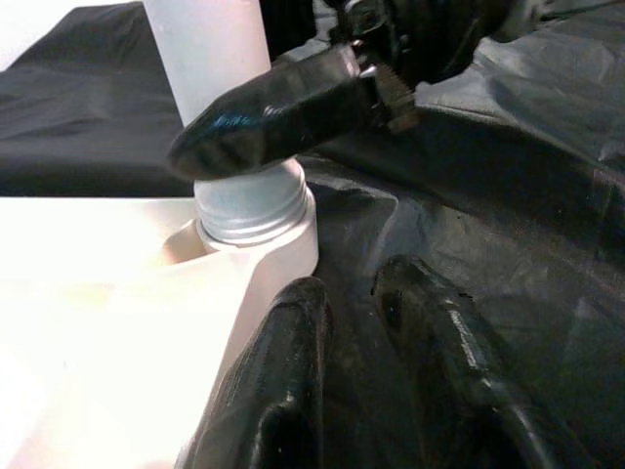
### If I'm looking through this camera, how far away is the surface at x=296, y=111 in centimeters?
11.8 cm.

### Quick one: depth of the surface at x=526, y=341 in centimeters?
16.0 cm.

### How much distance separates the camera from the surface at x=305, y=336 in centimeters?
7.1 cm.

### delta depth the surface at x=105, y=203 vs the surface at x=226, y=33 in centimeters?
7.8 cm.

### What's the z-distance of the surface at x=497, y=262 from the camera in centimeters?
18.5 cm.

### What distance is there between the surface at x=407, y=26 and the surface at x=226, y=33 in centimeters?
5.9 cm.

